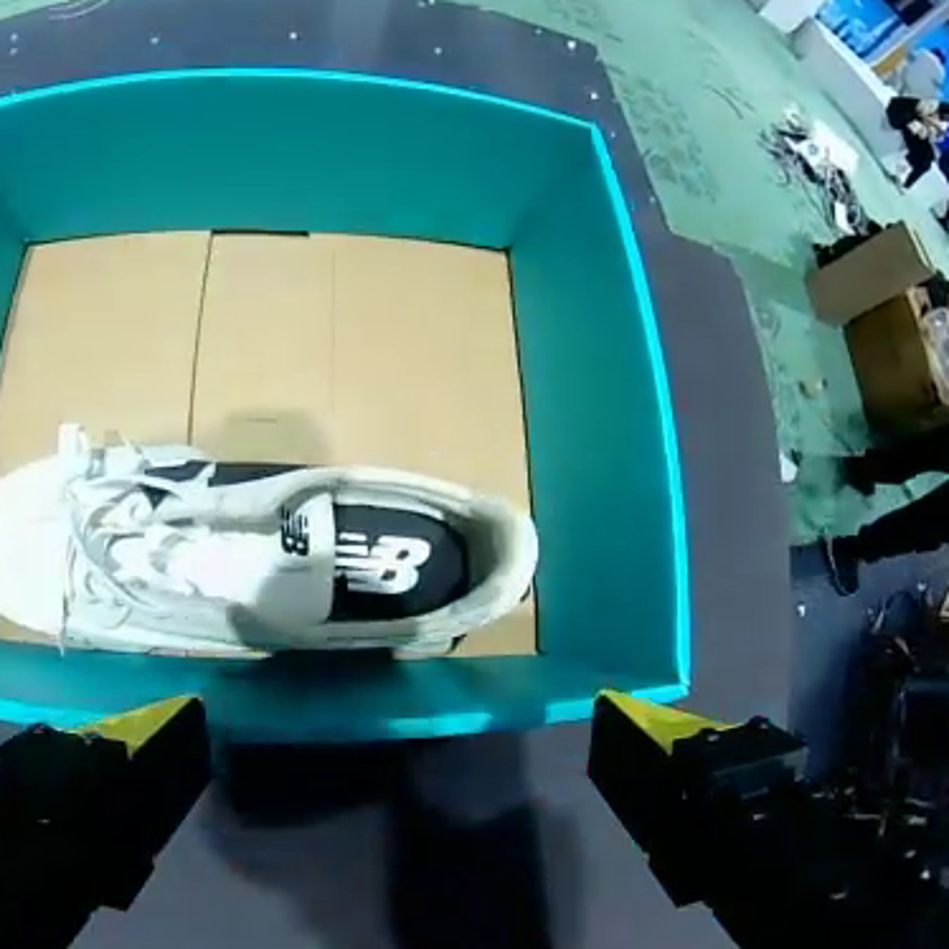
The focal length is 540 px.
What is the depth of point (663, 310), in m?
0.399
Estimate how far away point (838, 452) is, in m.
1.474
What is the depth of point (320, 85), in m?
0.206
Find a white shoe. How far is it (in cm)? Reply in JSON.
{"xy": [252, 562], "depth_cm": 21.0}
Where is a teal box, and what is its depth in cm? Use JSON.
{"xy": [262, 143], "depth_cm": 24.3}
